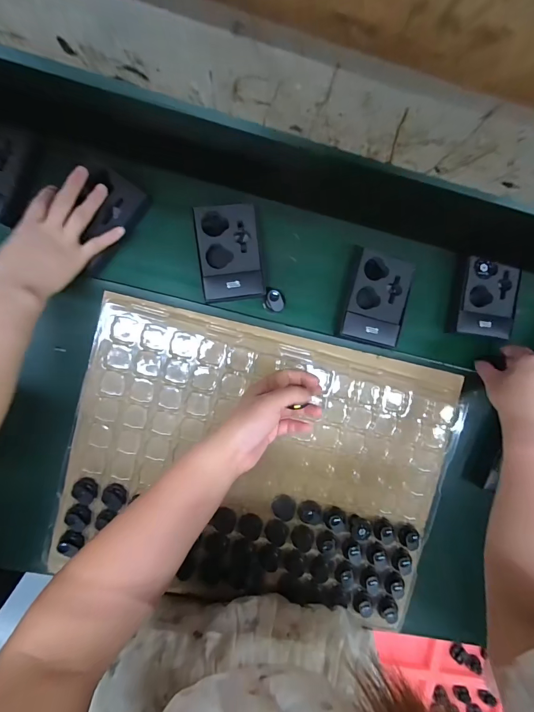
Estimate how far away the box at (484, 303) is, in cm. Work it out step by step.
Edge pixels: (486, 258), (474, 335)
Physical size: about 11.1 cm
Size in the image = sqrt((486 - 474)^2 + (335 - 258)^2) = 78 px
Focal length: about 350 px
Distance from the camera = focal length * physical size / size in the image = 350 * 11.1 / 78 = 49.8 cm
